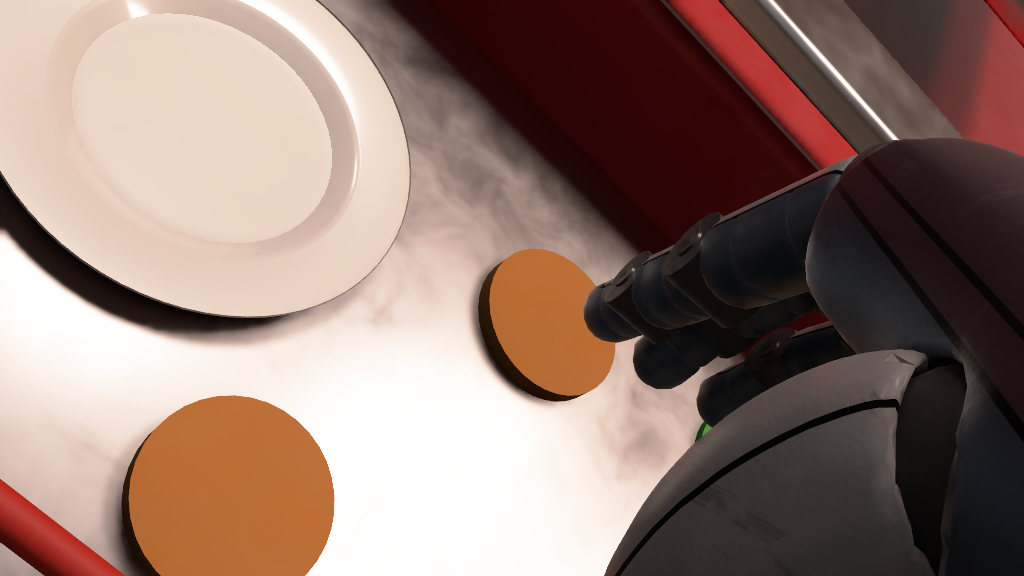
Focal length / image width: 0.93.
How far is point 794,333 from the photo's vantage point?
0.175 metres

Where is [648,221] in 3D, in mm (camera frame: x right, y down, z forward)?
(113, -55, 794)

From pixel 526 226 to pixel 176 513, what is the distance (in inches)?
13.18

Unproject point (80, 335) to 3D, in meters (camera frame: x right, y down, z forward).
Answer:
(-0.221, 0.024, 0.489)

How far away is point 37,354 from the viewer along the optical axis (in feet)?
1.552

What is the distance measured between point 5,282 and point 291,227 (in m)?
0.162

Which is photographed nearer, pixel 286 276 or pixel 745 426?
pixel 745 426

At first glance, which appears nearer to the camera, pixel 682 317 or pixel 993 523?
pixel 993 523

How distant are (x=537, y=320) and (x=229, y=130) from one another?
0.774 ft

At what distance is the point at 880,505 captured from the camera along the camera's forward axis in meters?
0.071

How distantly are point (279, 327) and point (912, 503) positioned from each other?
51.2cm

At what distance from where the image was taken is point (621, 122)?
2.688 ft

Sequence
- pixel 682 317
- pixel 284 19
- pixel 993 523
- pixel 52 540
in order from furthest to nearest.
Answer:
pixel 284 19, pixel 52 540, pixel 682 317, pixel 993 523

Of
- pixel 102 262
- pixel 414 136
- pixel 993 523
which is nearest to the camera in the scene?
pixel 993 523

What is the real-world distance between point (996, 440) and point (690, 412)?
0.681 metres

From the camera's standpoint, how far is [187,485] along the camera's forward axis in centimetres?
47.7

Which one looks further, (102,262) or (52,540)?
(102,262)

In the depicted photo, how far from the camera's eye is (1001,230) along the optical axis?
0.266ft

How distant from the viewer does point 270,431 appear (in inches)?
20.24

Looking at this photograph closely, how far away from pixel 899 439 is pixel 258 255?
1.673ft

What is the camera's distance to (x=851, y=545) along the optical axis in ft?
0.236

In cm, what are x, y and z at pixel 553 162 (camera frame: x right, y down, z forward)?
(3.3, -9.9, 75.3)

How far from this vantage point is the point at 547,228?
2.361ft
